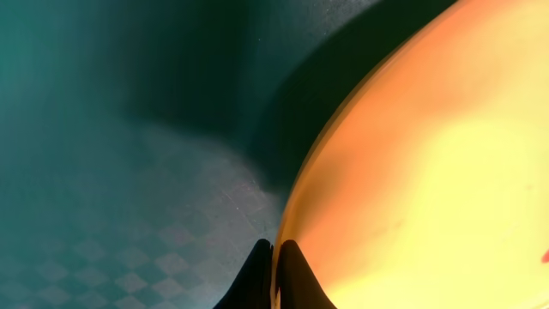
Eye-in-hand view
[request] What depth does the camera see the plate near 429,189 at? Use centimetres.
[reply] About 11.6 cm from the camera.
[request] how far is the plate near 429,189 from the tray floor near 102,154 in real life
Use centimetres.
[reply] About 13.1 cm apart.
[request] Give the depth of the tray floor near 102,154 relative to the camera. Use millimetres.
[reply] The tray floor near 102,154 sits about 103 mm away.
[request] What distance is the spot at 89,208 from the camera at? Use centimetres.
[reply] 11.3 cm or so.
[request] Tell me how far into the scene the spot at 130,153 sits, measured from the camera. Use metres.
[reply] It's about 0.103 m away.
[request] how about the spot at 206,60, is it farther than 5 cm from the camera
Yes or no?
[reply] yes
